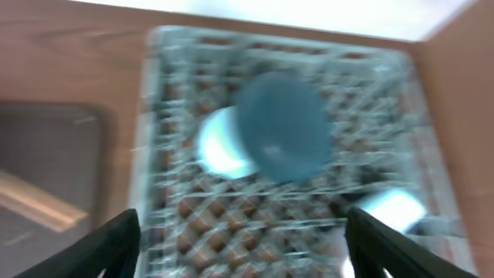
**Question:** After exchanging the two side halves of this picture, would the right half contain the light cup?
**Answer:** no

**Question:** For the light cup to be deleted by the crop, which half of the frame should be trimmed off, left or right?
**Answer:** right

